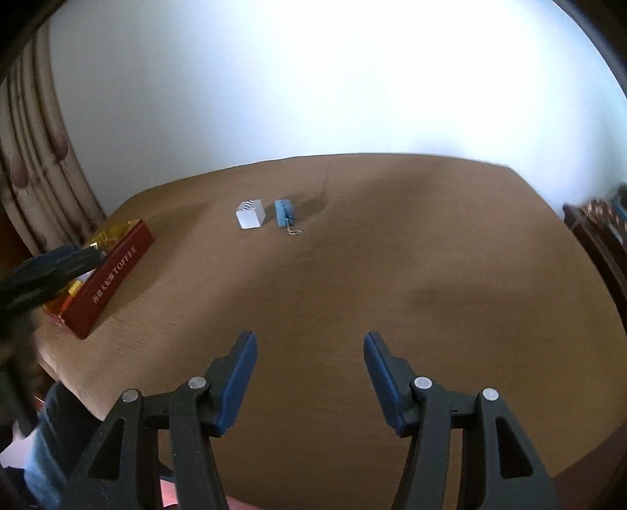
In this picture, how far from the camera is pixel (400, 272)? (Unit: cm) 24.7 centimetres
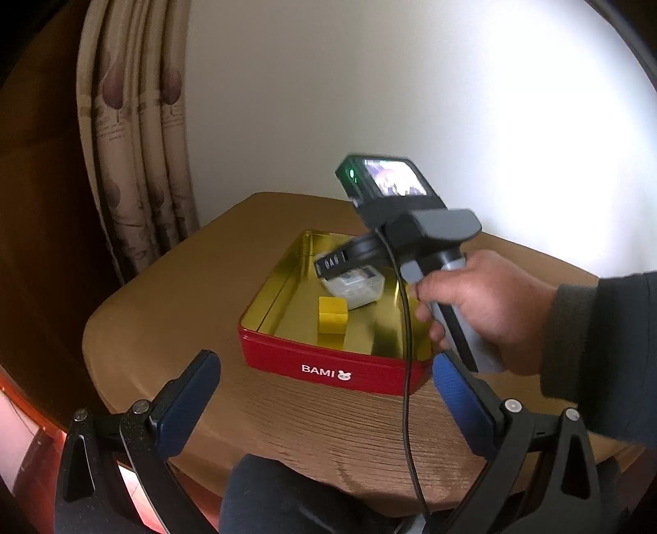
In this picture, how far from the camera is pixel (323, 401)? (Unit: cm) 25.1 centimetres
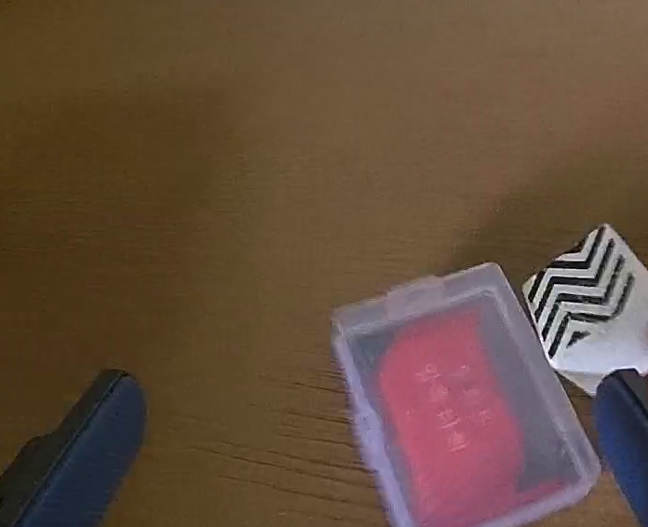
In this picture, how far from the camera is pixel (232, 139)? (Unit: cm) 28.2 centimetres
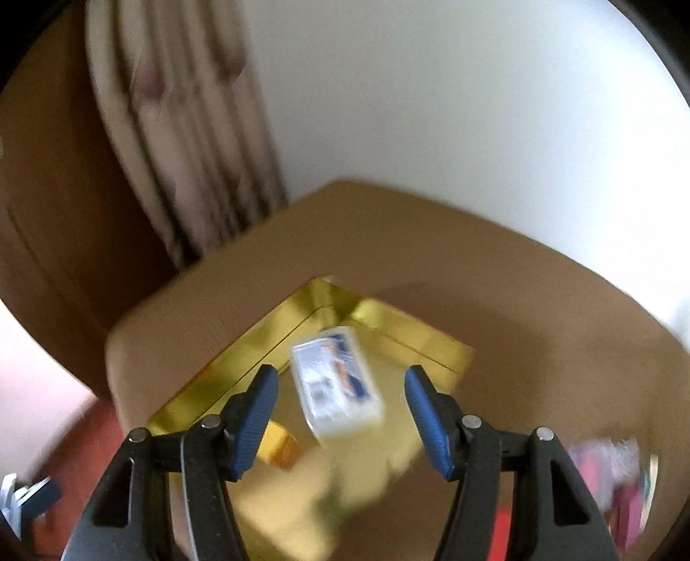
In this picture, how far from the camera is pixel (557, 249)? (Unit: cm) 34.7 centimetres
